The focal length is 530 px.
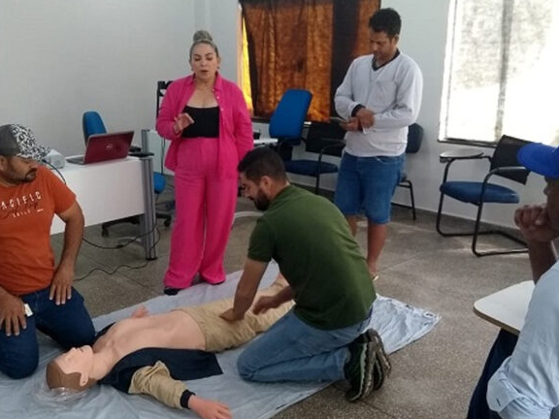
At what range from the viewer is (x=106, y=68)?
5.64 metres

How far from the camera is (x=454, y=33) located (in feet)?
14.5

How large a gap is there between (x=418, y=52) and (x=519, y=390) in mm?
4032

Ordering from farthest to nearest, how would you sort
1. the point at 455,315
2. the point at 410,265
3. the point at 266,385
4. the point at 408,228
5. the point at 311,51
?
the point at 311,51
the point at 408,228
the point at 410,265
the point at 455,315
the point at 266,385

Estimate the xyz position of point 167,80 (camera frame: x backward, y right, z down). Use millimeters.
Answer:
(-6201, -1335, -1529)

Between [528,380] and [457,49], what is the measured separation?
3945 millimetres

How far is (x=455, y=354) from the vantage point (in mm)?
2455

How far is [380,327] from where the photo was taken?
2.68 metres

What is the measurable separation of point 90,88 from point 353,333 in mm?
4544

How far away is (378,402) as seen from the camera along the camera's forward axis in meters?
2.09

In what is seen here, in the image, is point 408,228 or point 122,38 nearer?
point 408,228

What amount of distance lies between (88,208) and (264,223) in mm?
1723

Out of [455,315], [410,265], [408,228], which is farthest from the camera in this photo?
[408,228]

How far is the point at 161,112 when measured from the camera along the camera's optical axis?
9.94ft

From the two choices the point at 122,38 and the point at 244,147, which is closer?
the point at 244,147

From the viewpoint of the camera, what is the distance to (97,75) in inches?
220

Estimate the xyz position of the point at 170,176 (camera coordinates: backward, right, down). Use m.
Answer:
(-6.04, -1.27, -0.39)

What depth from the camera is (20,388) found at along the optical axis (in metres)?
2.08

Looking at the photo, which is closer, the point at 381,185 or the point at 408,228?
the point at 381,185

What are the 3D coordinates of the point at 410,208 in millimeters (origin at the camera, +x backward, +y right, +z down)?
(-4933, 1202, -13)

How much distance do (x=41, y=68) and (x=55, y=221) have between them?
277 centimetres

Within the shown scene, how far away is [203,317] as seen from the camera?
7.65 feet

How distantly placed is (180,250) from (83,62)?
10.9 feet
